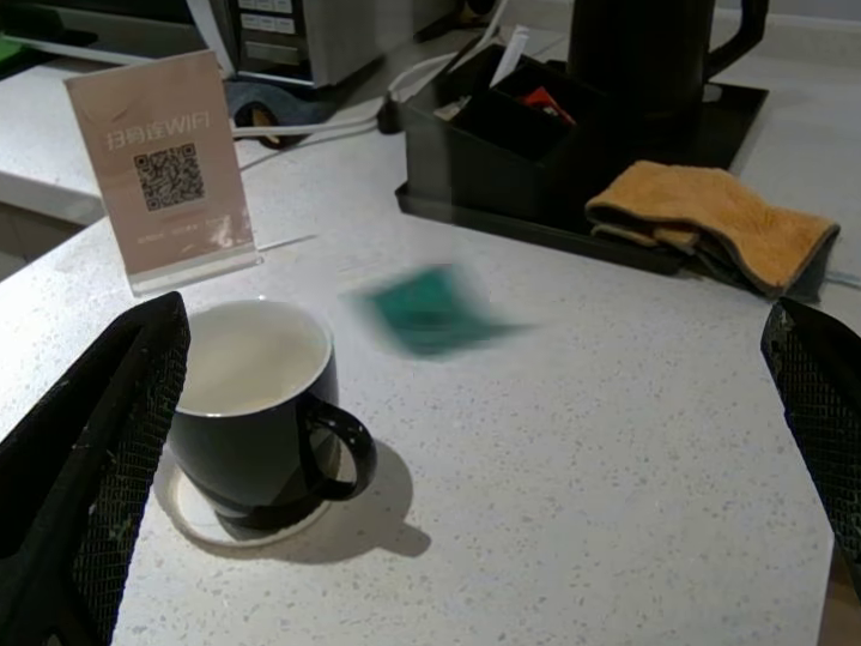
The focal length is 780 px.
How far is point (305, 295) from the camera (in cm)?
56.9
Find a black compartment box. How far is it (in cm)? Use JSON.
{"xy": [496, 122], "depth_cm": 63.4}
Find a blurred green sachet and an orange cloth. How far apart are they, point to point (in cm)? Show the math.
Blurred green sachet: at (431, 307), depth ≈ 55.2 cm
Orange cloth: at (711, 217), depth ≈ 56.0 cm
Difference in the image plane ≈ 21.1 cm
Depth difference = 56.0 - 55.2 = 0.8 cm
Distance = √(difference in the image plane² + depth difference²) = √(21.1² + 0.8²) = 21.1 cm
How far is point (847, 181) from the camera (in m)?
0.65
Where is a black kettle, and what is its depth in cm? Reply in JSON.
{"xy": [659, 13], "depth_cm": 64.4}
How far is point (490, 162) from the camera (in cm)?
58.2
